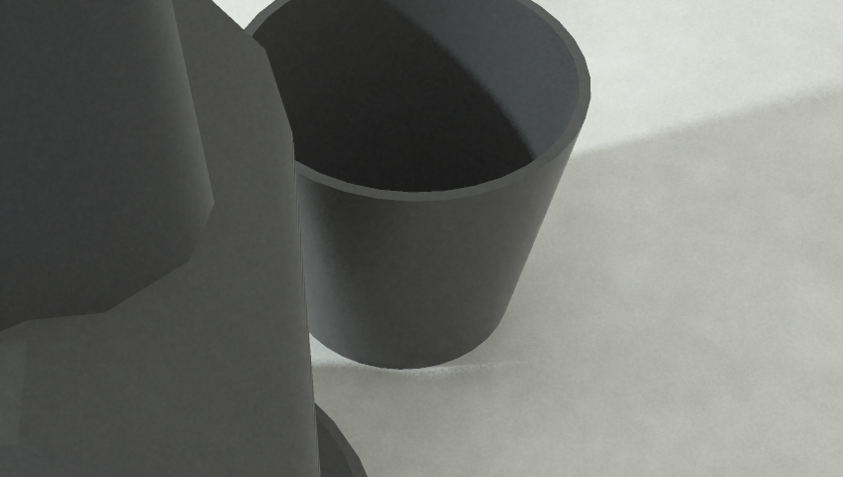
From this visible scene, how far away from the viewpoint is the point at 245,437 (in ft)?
0.716

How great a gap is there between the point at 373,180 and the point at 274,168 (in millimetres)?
162

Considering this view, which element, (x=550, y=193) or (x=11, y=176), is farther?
(x=550, y=193)

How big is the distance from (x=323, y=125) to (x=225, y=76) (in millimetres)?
142

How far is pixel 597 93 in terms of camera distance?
48.8 centimetres

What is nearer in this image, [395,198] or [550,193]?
[395,198]

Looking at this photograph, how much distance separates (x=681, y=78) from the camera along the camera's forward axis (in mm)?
496

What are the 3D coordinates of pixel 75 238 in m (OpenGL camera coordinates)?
(-0.048, 0.000, -0.201)

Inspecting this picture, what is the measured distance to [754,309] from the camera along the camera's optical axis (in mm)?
424

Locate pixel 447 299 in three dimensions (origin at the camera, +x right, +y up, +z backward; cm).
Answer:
(0.7, -1.6, -37.6)

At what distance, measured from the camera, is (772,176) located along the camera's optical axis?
0.464 meters

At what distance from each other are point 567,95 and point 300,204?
0.254 feet

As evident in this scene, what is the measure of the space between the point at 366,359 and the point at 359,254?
0.052 metres

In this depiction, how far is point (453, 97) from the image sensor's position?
16.44 inches

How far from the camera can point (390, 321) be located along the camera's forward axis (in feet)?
1.253

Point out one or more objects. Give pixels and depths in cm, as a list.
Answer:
- cup [421, 133]: 42.7 cm

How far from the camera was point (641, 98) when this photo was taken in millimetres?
487

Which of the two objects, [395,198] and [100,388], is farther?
[395,198]
